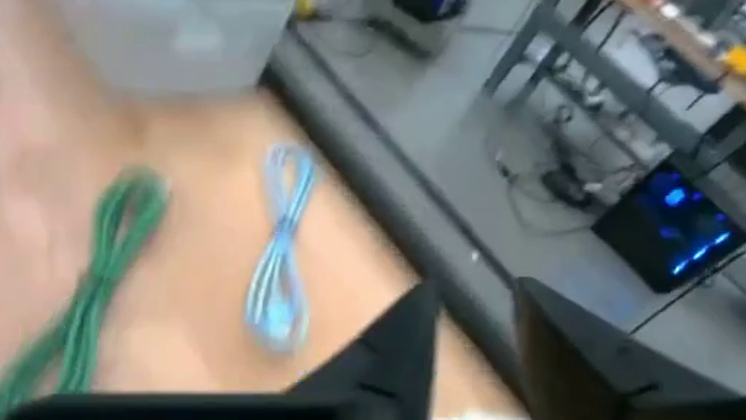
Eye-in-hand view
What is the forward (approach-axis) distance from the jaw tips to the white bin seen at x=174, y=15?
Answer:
9.2 in
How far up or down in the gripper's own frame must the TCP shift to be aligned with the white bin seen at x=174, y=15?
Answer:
2.7 in up
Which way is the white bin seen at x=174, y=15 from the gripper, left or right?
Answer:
left
